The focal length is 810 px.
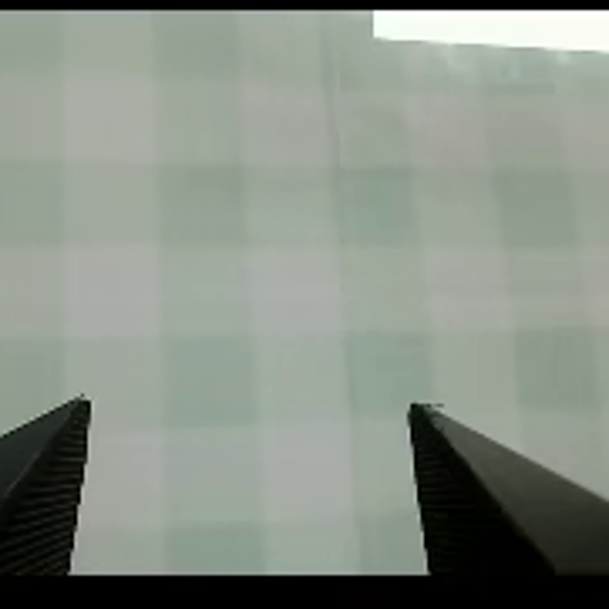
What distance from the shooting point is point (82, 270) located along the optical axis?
1.084 ft

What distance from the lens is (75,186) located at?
0.34 metres

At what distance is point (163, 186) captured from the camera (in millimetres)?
346

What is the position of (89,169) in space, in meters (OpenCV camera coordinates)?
(-0.092, -0.057, 0.340)

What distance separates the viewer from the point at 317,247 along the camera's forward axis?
14.00 inches

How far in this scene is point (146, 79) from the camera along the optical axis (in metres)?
0.35

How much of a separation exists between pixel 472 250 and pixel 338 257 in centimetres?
6.3

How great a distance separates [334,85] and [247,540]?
20.5cm

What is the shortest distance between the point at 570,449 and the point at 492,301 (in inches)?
2.86

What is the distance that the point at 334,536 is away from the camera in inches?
12.96

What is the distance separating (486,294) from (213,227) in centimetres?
12.6

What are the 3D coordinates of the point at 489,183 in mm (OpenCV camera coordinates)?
(86, -56, 380)

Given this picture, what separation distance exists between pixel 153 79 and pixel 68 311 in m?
0.11

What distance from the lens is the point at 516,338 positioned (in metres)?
0.37

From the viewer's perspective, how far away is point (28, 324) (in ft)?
1.05

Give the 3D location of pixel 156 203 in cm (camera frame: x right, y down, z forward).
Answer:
(-6.3, -4.3, 34.3)

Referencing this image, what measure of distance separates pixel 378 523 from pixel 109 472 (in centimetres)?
11.1

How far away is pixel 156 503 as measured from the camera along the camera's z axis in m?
0.32
